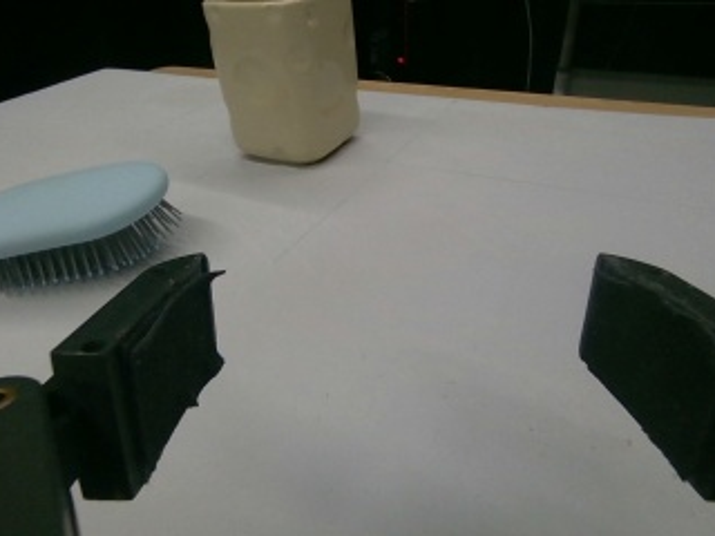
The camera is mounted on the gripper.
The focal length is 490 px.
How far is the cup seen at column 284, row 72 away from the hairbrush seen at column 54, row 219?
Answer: about 16.1 cm
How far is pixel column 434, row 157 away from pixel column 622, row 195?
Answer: about 12.5 cm
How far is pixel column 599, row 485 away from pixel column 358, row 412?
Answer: about 8.0 cm
